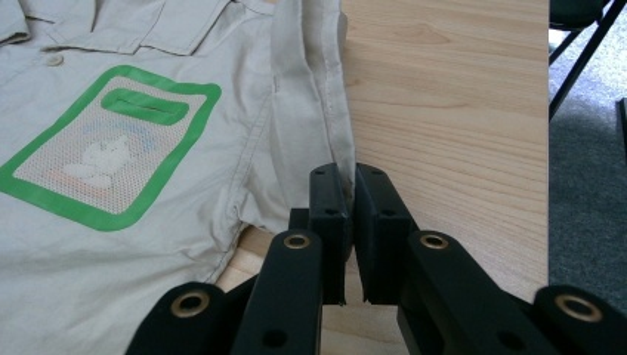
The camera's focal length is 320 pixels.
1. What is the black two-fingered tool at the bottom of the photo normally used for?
Gripping and picking things up
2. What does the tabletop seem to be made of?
It seems to be made of light wood or a wood-look laminate.
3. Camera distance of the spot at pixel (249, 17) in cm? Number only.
26.0
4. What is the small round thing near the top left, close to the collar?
A button
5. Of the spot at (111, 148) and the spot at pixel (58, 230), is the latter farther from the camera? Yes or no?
no
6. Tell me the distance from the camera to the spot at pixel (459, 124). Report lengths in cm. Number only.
18.1
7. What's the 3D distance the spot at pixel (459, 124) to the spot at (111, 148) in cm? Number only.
20.1
